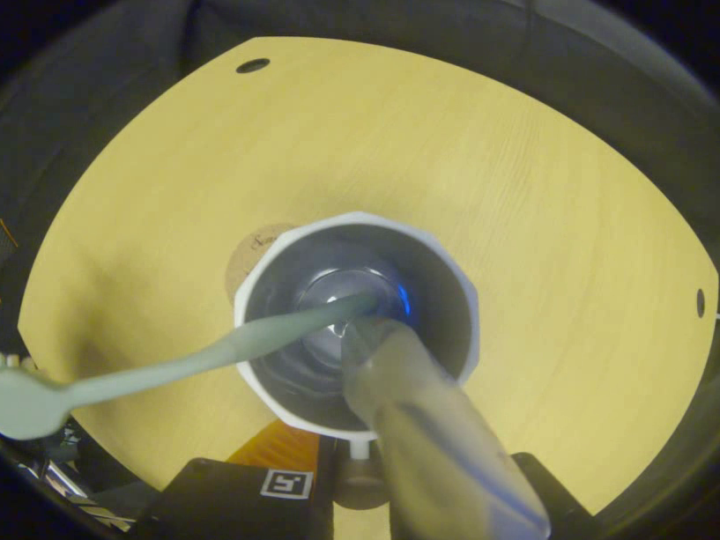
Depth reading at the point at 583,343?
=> I'd estimate 19.6 centimetres.
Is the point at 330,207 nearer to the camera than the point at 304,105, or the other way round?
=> The point at 330,207 is closer to the camera.
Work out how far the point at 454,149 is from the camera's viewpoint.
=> I'd estimate 25.1 centimetres.
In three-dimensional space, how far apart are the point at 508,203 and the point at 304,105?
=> Looks like 25.3 centimetres.
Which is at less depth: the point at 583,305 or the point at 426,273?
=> Pretty sure it's the point at 426,273.
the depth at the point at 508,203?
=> Estimated at 23.4 centimetres.
